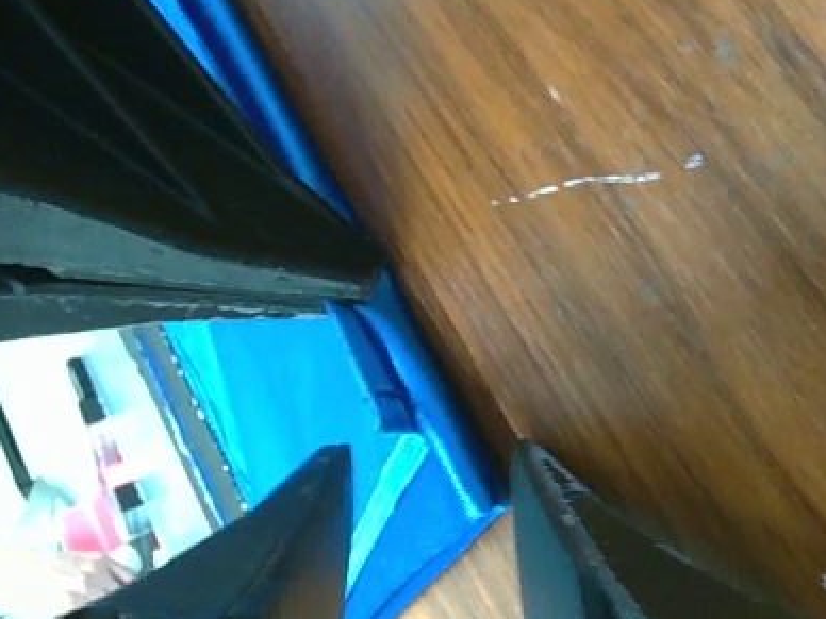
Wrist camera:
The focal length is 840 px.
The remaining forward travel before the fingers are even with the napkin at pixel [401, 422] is 13 mm.
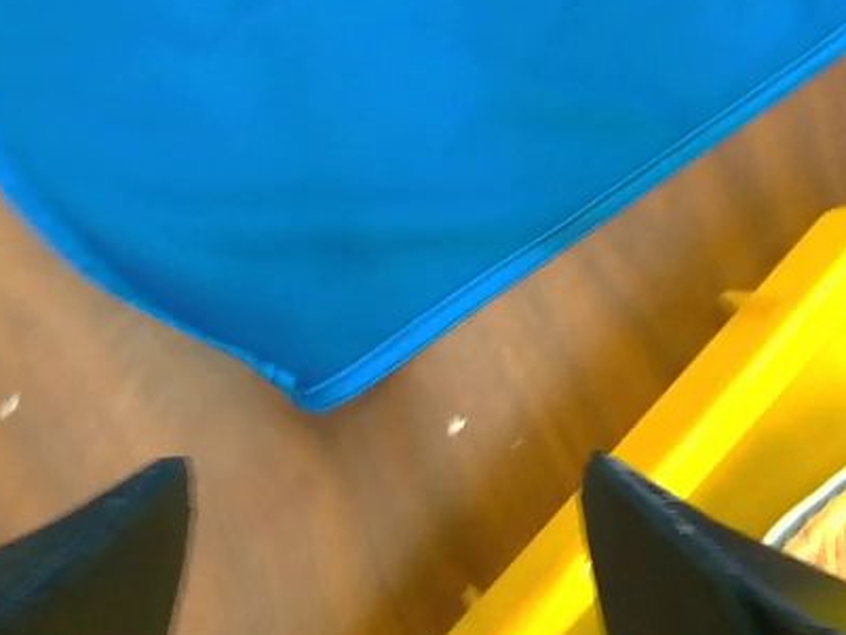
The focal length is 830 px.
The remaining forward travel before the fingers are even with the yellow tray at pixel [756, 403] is 48 mm.
